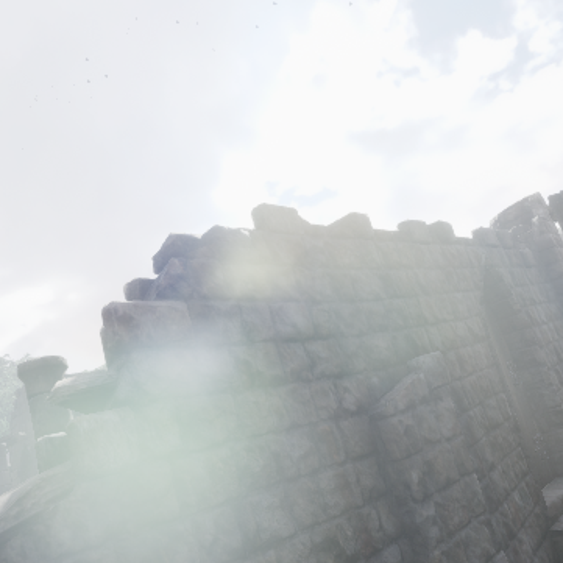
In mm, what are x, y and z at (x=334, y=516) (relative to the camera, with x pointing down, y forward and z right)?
(2124, 4438, 459)

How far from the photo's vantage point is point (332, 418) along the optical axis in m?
4.95

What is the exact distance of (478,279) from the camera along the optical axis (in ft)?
29.7

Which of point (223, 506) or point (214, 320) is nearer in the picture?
point (223, 506)

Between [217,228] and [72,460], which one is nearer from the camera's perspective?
[72,460]

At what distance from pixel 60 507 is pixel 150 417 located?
870 mm

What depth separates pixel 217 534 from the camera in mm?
3510

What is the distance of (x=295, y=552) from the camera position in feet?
13.0

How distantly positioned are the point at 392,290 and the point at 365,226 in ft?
2.93

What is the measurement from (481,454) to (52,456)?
5627mm

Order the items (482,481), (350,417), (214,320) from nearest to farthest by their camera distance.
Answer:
(214,320), (350,417), (482,481)

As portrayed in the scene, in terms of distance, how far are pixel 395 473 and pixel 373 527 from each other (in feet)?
2.06

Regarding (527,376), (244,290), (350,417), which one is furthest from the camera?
(527,376)

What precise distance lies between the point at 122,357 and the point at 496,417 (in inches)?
240

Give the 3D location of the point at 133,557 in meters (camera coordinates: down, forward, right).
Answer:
(1.77, 3.00, -0.95)

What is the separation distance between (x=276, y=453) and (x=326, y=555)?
96 centimetres

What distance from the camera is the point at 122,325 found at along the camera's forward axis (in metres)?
3.59

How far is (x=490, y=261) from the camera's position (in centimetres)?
968

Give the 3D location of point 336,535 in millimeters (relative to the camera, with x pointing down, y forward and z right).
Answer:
(2257, 4364, 467)

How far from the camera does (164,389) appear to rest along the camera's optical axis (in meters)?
3.66

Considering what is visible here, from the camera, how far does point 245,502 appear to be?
380cm

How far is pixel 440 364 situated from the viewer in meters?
6.20

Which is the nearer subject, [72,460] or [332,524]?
[72,460]
